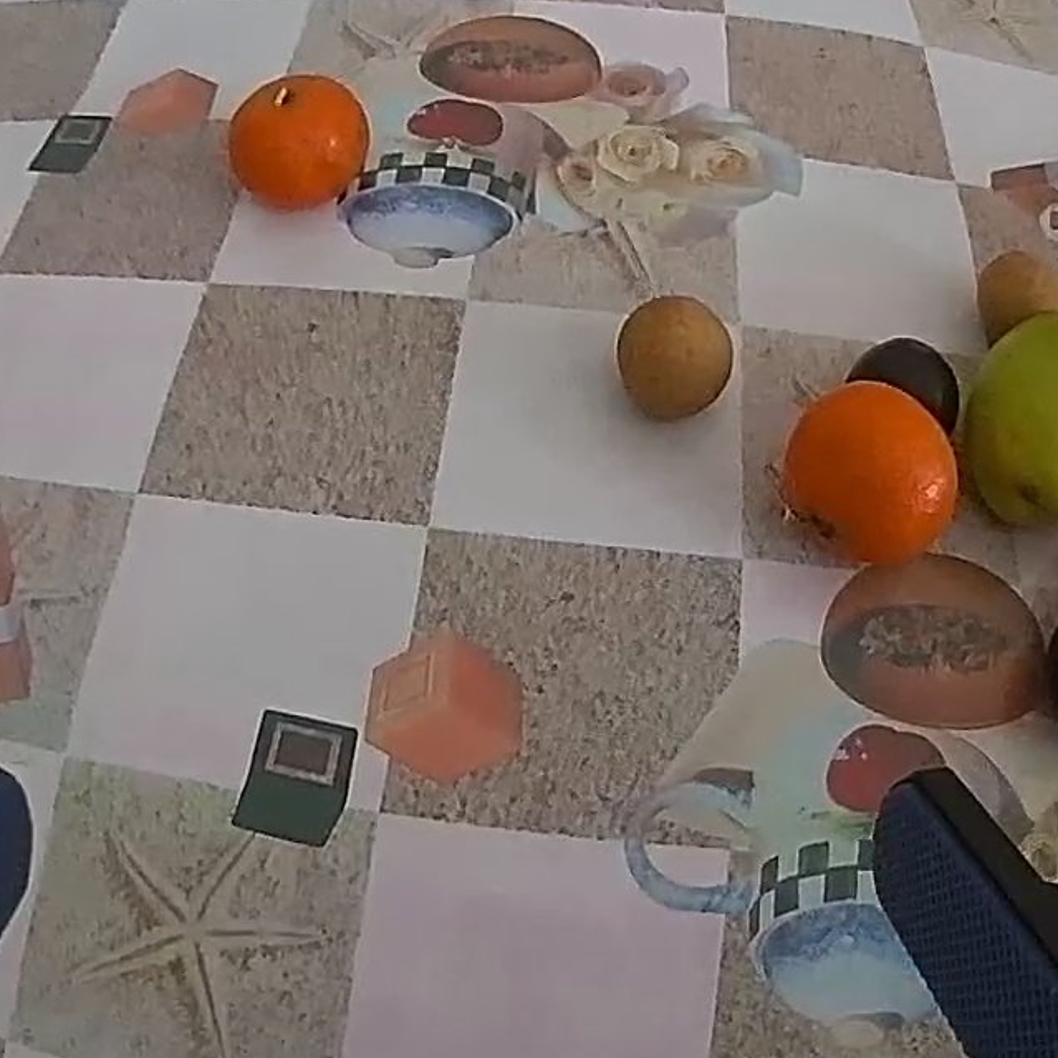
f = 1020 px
Prompt: which is bigger, the brown fruit at (678, 355) or the tangerine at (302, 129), in real life?
A: the brown fruit B: the tangerine
Response: B

Prompt: which way does the tangerine need to move to get to the orange at (871, 474)? left or right?
A: right B: left
Response: A

Prompt: Pick right or left: where is the orange at (871, 474) relative to the brown fruit at (678, 355) in the photo?
A: left B: right
Response: B

